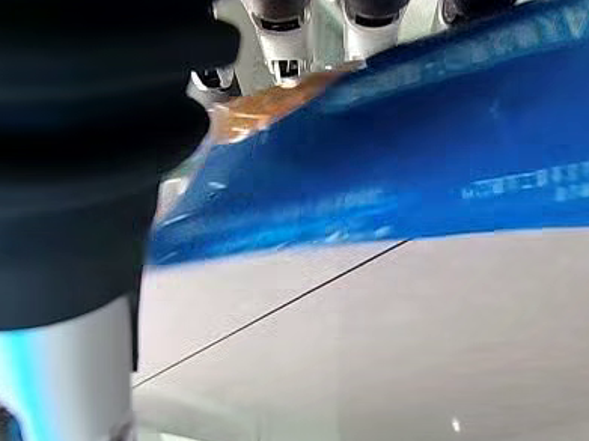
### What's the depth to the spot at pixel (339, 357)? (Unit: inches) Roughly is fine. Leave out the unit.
39

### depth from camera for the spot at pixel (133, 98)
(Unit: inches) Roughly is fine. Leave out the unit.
3

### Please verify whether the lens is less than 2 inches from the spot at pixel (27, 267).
no

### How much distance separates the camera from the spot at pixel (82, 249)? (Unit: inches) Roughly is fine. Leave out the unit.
3

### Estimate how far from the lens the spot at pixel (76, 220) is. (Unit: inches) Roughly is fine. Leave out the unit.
3

